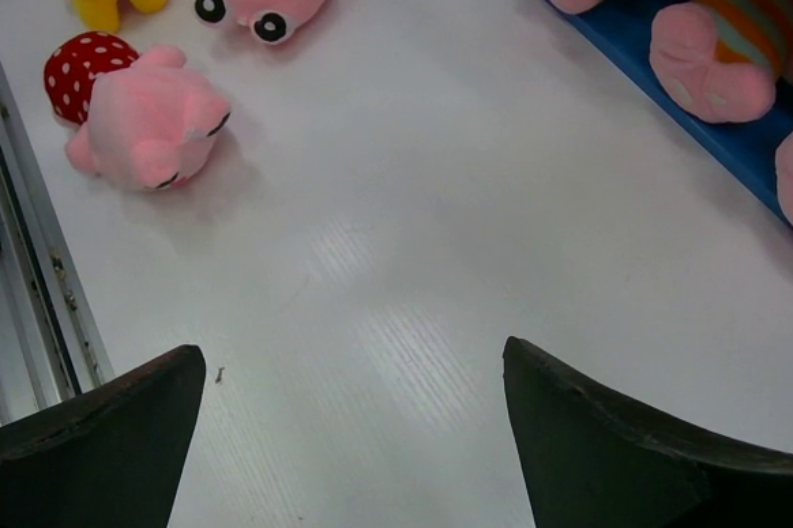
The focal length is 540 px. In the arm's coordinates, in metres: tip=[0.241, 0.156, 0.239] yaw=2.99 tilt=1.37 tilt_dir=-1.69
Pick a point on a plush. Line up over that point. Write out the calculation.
Plush: pixel (151, 117)
Spot straight below the gripper: (408, 475)
Error right in the image ~ -0.174 m
Error up in the image ~ 0.243 m
Image right, in the arm's axes = (cos(yaw), sin(yaw)) = (cos(2.99), sin(2.99)) = (-0.989, 0.151)
Image up, in the arm's axes = (-sin(yaw), cos(yaw)) = (-0.151, -0.989)
Move = error right * image right + error up * image up = -0.174 * (-0.989, 0.151) + 0.243 * (-0.151, -0.989) = (0.135, -0.267) m
Goal = tip + move = (0.241, 0.156) + (0.135, -0.267) = (0.376, -0.111) m
Length of the move = sqrt(0.135**2 + (-0.267)**2) = 0.299 m
Already lined up (within 0.02 m)? 0.299 >= 0.02, so no
